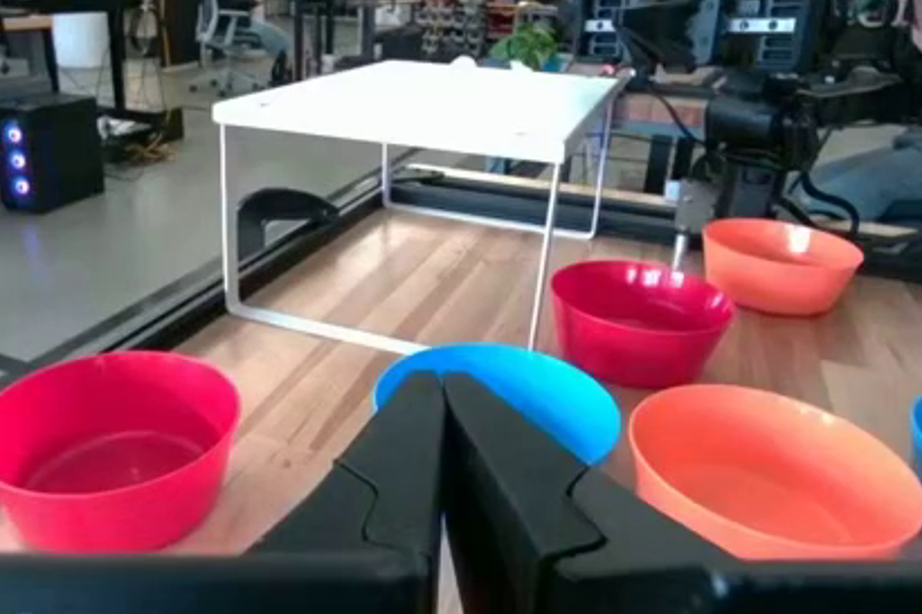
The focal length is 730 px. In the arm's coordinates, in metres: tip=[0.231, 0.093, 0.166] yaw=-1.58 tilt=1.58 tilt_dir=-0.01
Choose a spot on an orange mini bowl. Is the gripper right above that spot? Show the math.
Orange mini bowl: at (765, 471)
Spot straight below the gripper: below the picture
Error right in the picture: about 0.187 m
Error up in the picture: about 0.217 m
Picture right, in the arm's axes = (cos(yaw), sin(yaw)) = (cos(-1.58), sin(-1.58)) = (-0.009, -1.000)
Picture up, in the arm's axes = (-sin(yaw), cos(yaw)) = (1.000, -0.009)
Move = error right * picture right + error up * picture up = 0.187 * (-0.009, -1.000) + 0.217 * (1.000, -0.009) = (0.215, -0.189) m
Target = tip + move = (0.231, 0.093) + (0.215, -0.189) = (0.446, -0.096) m
Length of the move = sqrt(0.215^2 + (-0.189)^2) = 0.286 m
Lined up (within 0.02 m)? 0.286 >= 0.02, so no
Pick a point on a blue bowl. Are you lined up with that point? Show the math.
Blue bowl: at (561, 399)
Spot straight below the gripper: below the picture
Error right in the picture: about 0.087 m
Error up in the picture: about 0.245 m
Picture right, in the arm's axes = (cos(yaw), sin(yaw)) = (cos(-1.58), sin(-1.58)) = (-0.009, -1.000)
Picture up, in the arm's axes = (-sin(yaw), cos(yaw)) = (1.000, -0.009)
Move = error right * picture right + error up * picture up = 0.087 * (-0.009, -1.000) + 0.245 * (1.000, -0.009) = (0.244, -0.089) m
Target = tip + move = (0.231, 0.093) + (0.244, -0.089) = (0.475, 0.004) m
Length of the move = sqrt(0.244^2 + (-0.089)^2) = 0.260 m
Lined up (within 0.02 m)? 0.260 >= 0.02, so no
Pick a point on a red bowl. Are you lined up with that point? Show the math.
Red bowl: at (680, 311)
Spot straight below the gripper: below the picture
Error right in the picture: about 0.203 m
Error up in the picture: about 0.379 m
Picture right, in the arm's axes = (cos(yaw), sin(yaw)) = (cos(-1.58), sin(-1.58)) = (-0.009, -1.000)
Picture up, in the arm's axes = (-sin(yaw), cos(yaw)) = (1.000, -0.009)
Move = error right * picture right + error up * picture up = 0.203 * (-0.009, -1.000) + 0.379 * (1.000, -0.009) = (0.377, -0.206) m
Target = tip + move = (0.231, 0.093) + (0.377, -0.206) = (0.608, -0.113) m
Length of the move = sqrt(0.377^2 + (-0.206)^2) = 0.430 m
Lined up (within 0.02 m)? 0.430 >= 0.02, so no
